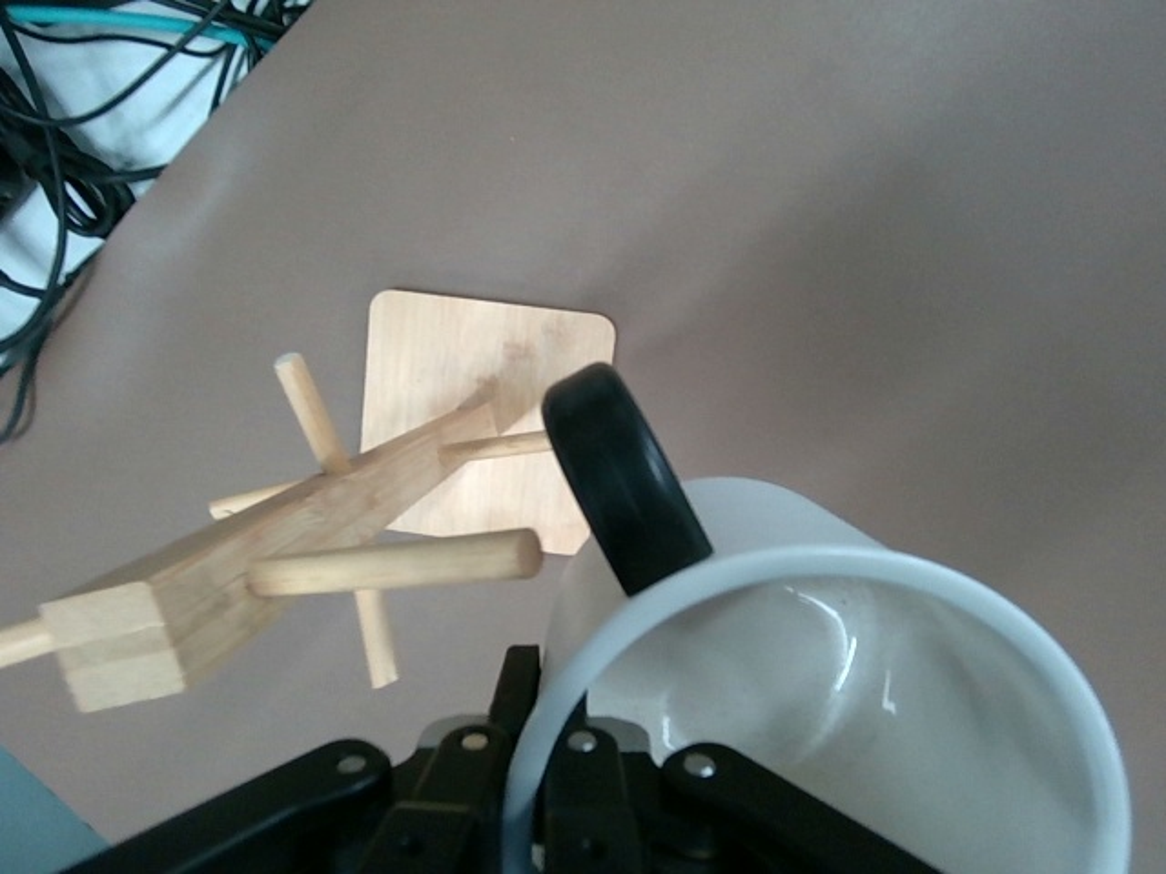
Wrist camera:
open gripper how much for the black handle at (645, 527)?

0.6 inches

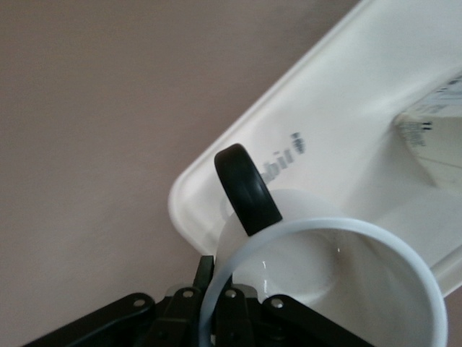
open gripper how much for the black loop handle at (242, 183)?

0.6 inches

